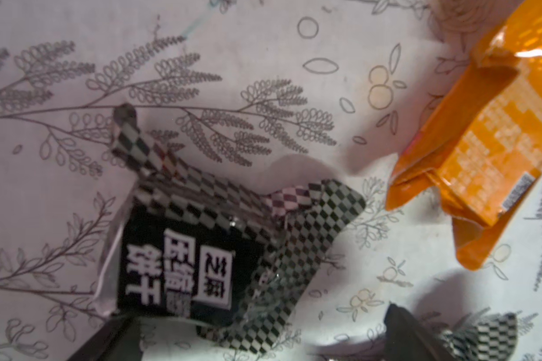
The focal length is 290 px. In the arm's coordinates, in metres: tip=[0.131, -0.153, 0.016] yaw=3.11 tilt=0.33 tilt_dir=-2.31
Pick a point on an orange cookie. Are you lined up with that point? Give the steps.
Orange cookie: at (531, 105)
Spot straight below the gripper: (266, 311)
Gap right in the picture ≈ 0.077 m
Gap up in the picture ≈ 0.062 m
Picture right, in the arm's axes = (cos(yaw), sin(yaw)) = (cos(3.11), sin(3.11)) = (-1.000, 0.032)
Picture up, in the arm's axes = (-sin(yaw), cos(yaw)) = (-0.032, -1.000)
Move = gap right × picture right + gap up × picture up = 0.077 × (-1.000, 0.032) + 0.062 × (-0.032, -1.000) = (-0.079, -0.060) m
Target = tip + move = (0.131, -0.153) + (-0.079, -0.060) = (0.052, -0.213) m
Distance to move = √((-0.079)² + (-0.060)²) = 0.099 m
Lined up (within 0.02 m)? 0.099 ≥ 0.02, so no
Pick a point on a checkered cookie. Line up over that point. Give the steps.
Checkered cookie: at (203, 259)
Spot straight below the gripper: (266, 311)
Gap right in the picture ≈ -0.018 m
Gap up in the picture ≈ 0.028 m
Picture right, in the arm's axes = (cos(yaw), sin(yaw)) = (cos(3.11), sin(3.11)) = (-1.000, 0.032)
Picture up, in the arm's axes = (-sin(yaw), cos(yaw)) = (-0.032, -1.000)
Move = gap right × picture right + gap up × picture up = -0.018 × (-1.000, 0.032) + 0.028 × (-0.032, -1.000) = (0.017, -0.029) m
Target = tip + move = (0.131, -0.153) + (0.017, -0.029) = (0.148, -0.182) m
Distance to move = √(0.017² + (-0.029)²) = 0.034 m
Lined up to begin with (within 0.02 m)? 0.034 ≥ 0.02, so no
